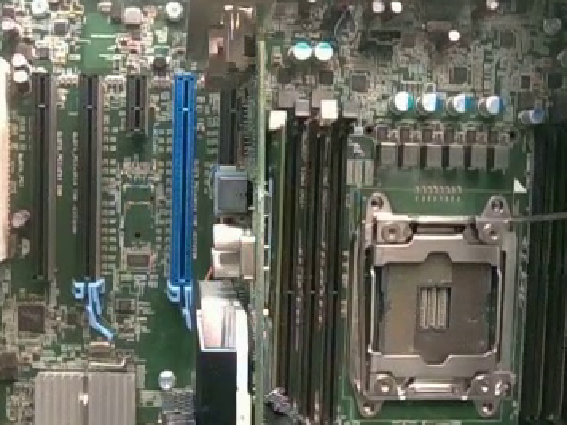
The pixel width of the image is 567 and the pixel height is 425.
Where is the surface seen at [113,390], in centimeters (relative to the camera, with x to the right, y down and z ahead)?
(-7.5, 7.9, 27.0)

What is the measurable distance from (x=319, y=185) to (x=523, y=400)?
0.457 feet

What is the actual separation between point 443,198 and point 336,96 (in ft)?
0.221

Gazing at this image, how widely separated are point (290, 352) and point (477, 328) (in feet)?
0.286

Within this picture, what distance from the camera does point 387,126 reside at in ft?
0.954

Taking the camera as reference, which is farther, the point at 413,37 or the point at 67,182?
the point at 413,37

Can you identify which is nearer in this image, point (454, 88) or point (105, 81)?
point (105, 81)

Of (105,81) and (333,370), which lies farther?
(333,370)

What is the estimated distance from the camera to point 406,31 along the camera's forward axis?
0.289m

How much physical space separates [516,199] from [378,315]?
83 mm

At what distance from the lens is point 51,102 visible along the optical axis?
0.258 meters

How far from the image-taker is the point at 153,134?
0.898 feet

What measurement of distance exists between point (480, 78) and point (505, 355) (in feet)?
0.419

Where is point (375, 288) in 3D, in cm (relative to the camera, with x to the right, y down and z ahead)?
(4.0, 3.5, 29.1)

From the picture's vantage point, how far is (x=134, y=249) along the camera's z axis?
0.274 metres

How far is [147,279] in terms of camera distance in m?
0.276

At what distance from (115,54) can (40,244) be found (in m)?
0.089

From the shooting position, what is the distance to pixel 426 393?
29.6 centimetres

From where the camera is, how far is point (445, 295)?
0.299 metres

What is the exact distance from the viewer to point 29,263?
0.875 ft

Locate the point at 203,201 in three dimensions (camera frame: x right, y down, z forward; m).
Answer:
(-0.036, -0.005, 0.277)
